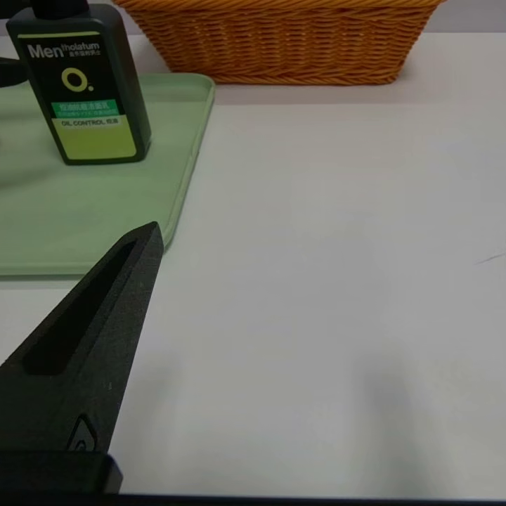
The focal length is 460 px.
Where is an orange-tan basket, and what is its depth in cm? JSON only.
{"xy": [239, 41], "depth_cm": 40.8}
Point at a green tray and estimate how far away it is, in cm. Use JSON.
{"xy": [24, 216], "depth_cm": 29.9}
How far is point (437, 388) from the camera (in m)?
0.206
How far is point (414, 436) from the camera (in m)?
0.190
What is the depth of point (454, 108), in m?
0.410
